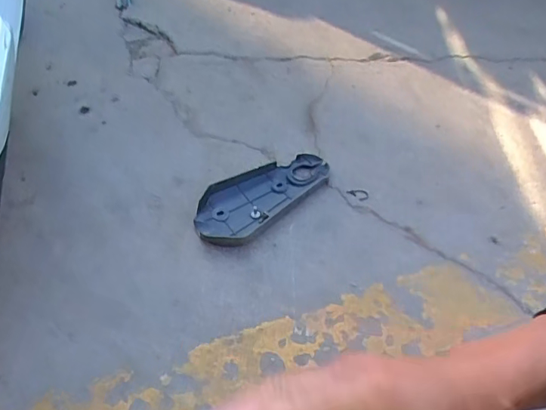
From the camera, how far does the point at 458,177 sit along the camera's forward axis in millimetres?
878

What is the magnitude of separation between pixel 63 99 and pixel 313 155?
1.647 feet

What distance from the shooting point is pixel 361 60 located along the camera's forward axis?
43.33 inches

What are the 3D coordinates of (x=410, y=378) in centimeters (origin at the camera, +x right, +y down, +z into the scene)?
(7.4, 9.4, 26.6)

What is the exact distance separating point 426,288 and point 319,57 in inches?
22.97

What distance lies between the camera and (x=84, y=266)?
2.314 feet

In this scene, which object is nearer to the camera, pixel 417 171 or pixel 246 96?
pixel 417 171

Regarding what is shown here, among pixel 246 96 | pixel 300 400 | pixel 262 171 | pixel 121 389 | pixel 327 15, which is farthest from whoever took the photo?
pixel 327 15

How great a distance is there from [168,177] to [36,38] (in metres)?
0.494

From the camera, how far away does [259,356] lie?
2.083 ft

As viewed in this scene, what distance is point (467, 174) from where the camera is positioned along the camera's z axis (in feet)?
2.899

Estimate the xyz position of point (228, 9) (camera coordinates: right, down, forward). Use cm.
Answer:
(-10.7, -47.0, 116.3)

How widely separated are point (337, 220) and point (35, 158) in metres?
0.526

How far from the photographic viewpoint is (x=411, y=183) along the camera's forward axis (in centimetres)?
85.9

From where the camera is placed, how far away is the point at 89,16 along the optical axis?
1111mm

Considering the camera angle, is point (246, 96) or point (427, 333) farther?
point (246, 96)

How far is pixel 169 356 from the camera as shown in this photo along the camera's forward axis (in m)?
0.622

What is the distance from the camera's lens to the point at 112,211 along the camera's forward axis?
0.777 meters

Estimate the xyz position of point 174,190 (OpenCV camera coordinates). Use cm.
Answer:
(-16.4, -2.4, 80.9)

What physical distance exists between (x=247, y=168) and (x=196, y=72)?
30.6 centimetres

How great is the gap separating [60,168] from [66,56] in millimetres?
326

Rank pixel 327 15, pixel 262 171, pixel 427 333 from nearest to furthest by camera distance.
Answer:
pixel 427 333
pixel 262 171
pixel 327 15

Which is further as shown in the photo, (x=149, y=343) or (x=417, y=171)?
(x=417, y=171)
